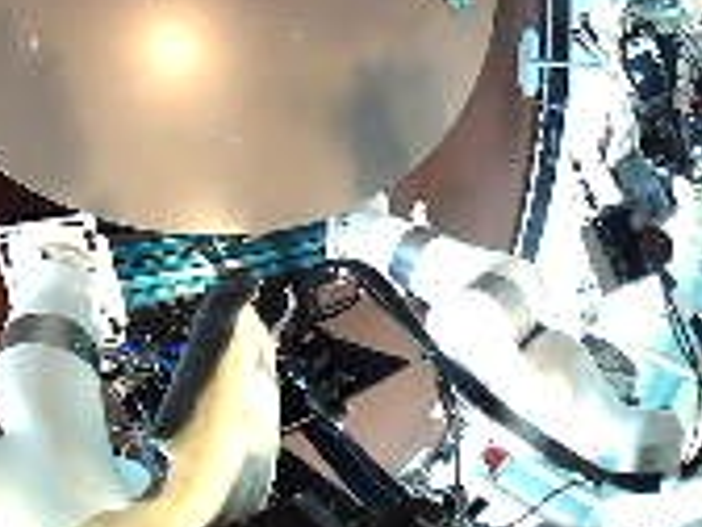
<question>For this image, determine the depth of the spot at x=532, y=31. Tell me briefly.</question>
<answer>Roughly 2.01 m.</answer>
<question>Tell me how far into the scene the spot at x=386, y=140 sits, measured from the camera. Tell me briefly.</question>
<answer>Looks like 0.42 m.</answer>
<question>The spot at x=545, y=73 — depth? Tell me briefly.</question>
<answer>Looks like 2.27 m.</answer>
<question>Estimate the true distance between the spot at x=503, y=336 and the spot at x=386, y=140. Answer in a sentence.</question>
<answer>I get 0.29 m.</answer>
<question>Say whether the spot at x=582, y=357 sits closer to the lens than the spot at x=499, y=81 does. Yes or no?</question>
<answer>Yes.</answer>
